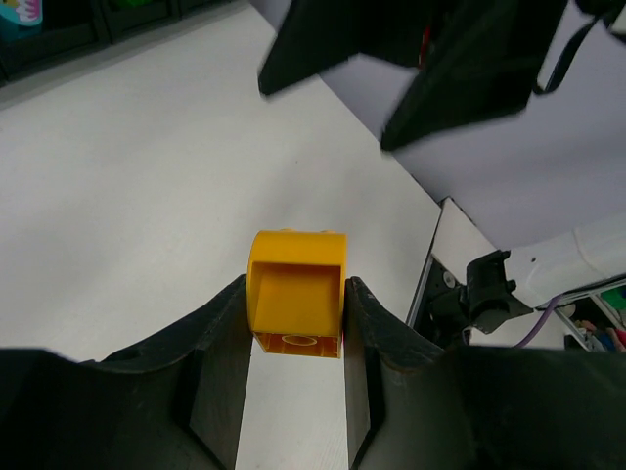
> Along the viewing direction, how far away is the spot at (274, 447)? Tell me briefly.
Roughly 36.2 cm.
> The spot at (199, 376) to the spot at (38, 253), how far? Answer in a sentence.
My estimate is 31.3 cm.
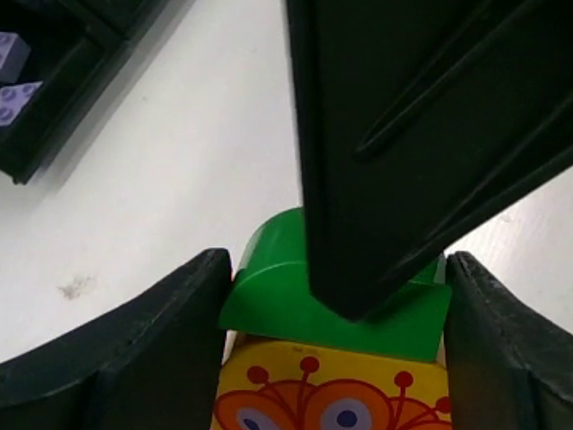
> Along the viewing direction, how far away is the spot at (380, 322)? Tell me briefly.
Roughly 12.8 cm.
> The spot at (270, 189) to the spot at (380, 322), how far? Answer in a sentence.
My estimate is 28.5 cm.
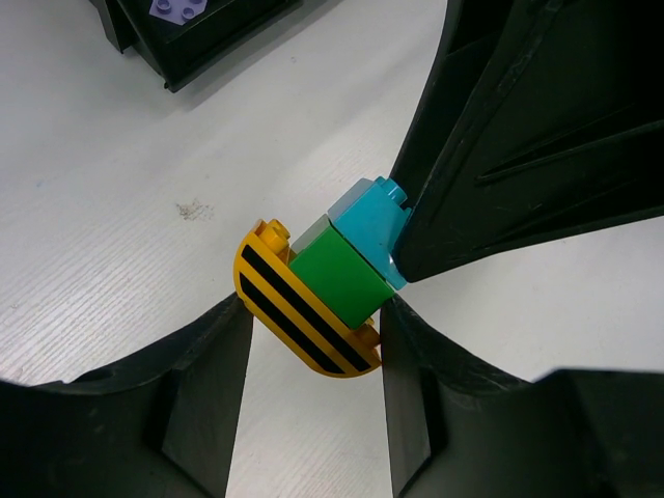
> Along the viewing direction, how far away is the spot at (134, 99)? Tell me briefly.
Roughly 26.9 cm.
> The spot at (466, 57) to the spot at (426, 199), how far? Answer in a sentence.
My estimate is 5.6 cm.
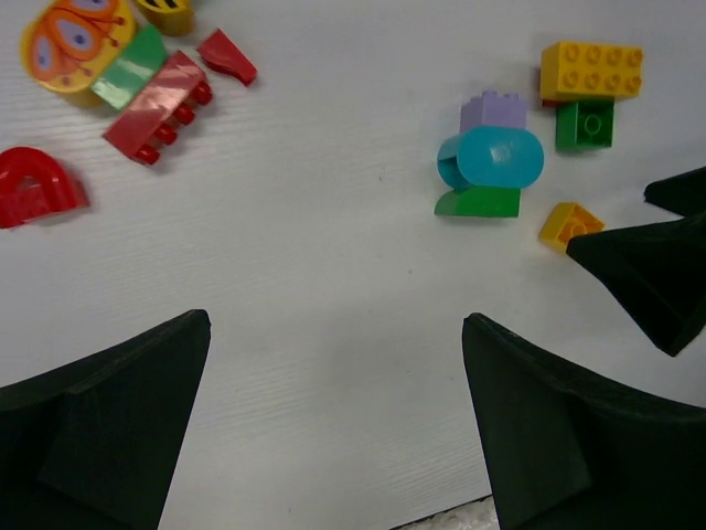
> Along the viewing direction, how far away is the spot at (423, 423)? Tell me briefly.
Roughly 32.3 cm.
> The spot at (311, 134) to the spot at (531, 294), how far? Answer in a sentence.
My estimate is 20.2 cm.
